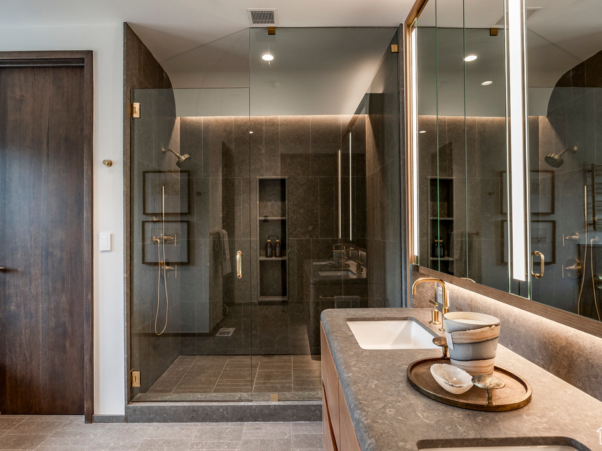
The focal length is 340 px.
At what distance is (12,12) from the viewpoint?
2.09 metres

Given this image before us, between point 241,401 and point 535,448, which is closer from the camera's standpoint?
point 535,448

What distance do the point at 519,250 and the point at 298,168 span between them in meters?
1.46

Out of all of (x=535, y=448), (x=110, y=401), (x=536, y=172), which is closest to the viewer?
(x=535, y=448)

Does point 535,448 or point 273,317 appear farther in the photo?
point 273,317

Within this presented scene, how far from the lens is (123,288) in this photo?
2252mm

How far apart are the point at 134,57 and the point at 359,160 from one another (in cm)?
173

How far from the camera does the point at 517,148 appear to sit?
1164 mm

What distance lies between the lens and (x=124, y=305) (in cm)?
225

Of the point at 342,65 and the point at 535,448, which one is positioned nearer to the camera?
the point at 535,448

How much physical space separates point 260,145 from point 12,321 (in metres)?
2.13

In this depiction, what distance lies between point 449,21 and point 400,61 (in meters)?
0.70

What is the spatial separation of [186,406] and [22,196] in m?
1.87

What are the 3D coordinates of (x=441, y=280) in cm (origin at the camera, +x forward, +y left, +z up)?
(163, -66, -26)

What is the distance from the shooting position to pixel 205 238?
2396mm

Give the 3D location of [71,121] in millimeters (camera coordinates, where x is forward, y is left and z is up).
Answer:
(2369, 1640, 740)

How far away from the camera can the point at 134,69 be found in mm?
2349

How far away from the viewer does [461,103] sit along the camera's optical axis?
60.3 inches

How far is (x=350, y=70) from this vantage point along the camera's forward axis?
239 centimetres

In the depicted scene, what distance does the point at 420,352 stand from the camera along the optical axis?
1.21m

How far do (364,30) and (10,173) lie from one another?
268cm

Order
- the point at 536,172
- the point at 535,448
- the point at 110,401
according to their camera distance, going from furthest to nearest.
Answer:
the point at 110,401
the point at 536,172
the point at 535,448

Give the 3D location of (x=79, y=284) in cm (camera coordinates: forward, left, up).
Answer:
(234, 156, -41)
